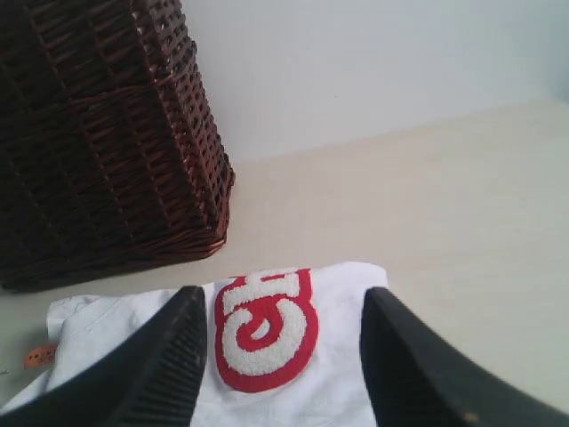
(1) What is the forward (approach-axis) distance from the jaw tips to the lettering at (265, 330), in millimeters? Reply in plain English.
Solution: In the gripper's forward direction, the gap from the tips to the lettering at (265, 330) measures 175 mm.
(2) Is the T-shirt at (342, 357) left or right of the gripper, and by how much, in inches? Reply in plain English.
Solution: Centering the tool tip on the T-shirt at (342, 357) calls for a sideways translation of 1.7 in to the right.
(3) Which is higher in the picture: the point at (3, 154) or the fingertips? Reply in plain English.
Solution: The point at (3, 154) is higher in the picture.
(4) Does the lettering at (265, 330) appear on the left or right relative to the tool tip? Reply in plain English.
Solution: With respect to the fingers, the lettering at (265, 330) is located on the left.
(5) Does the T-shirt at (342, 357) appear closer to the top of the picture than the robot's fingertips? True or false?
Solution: False.
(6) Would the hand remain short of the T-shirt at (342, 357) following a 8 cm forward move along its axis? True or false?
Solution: true
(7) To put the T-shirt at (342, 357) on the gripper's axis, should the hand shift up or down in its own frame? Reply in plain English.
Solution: In the gripper frame, the vertical direction toward the T-shirt at (342, 357) is down.
